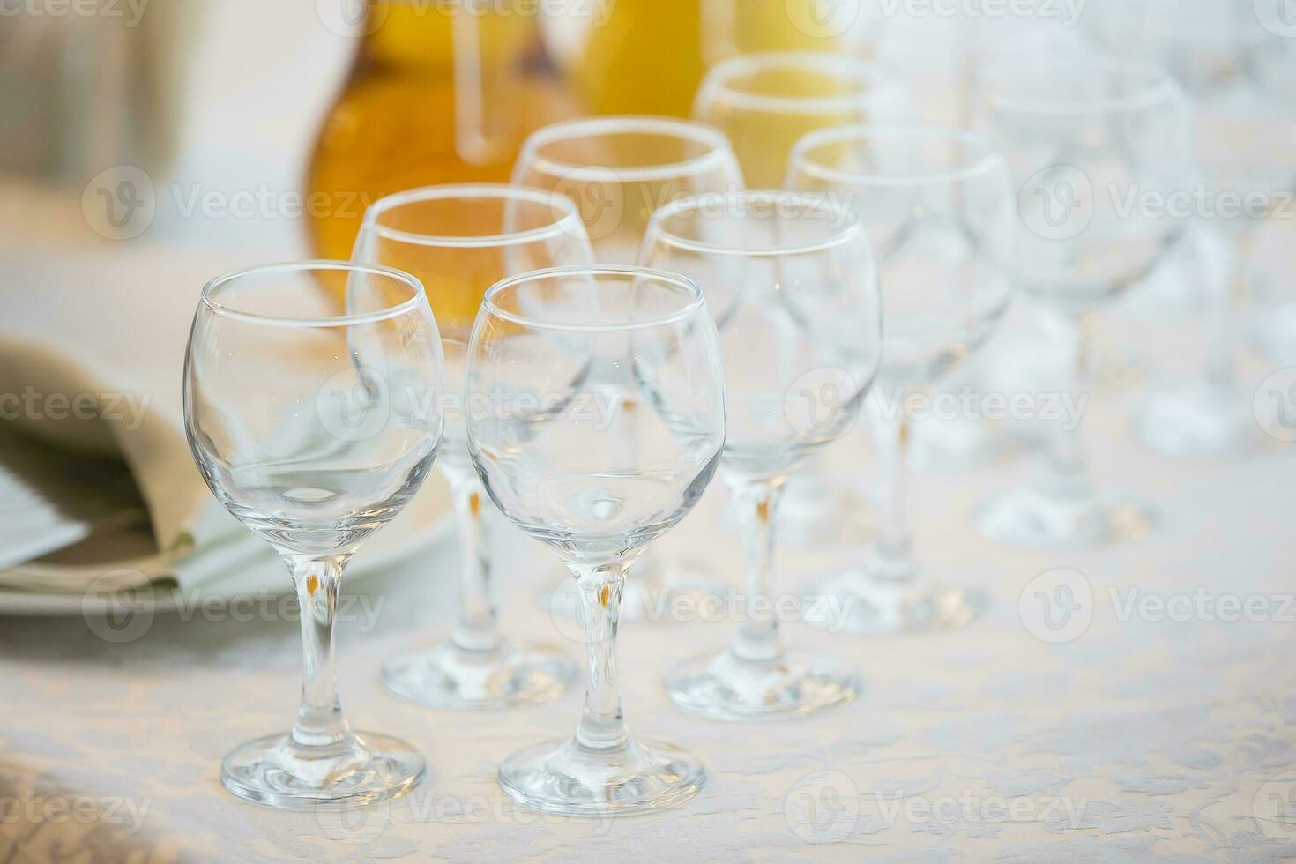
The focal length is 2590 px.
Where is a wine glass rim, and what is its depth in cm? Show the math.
Location: (472, 193)
Edges: (366, 217), (578, 214)
Apparent span = sqrt((578 - 366)^2 + (217 - 214)^2) = 212 px
Real span: about 6.5 cm
Distance = focal length * real span / apparent span = 2590 * 6.5 / 212 = 79.4 cm
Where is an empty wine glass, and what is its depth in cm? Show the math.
Location: (316, 475)
Edges: (309, 262), (320, 802)
Apparent span = sqrt((320 - 309)^2 + (802 - 262)^2) = 540 px
Real span: about 14.5 cm
Distance = focal length * real span / apparent span = 2590 * 14.5 / 540 = 69.5 cm
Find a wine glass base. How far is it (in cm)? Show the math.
Location: (600, 778)
Edges: (499, 778), (703, 776)
Apparent span = sqrt((703 - 499)^2 + (778 - 776)^2) = 204 px
Real span: about 5.7 cm
Distance = focal length * real span / apparent span = 2590 * 5.7 / 204 = 72.4 cm
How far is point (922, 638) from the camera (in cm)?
82.8
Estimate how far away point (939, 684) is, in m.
0.794
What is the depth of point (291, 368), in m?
0.688
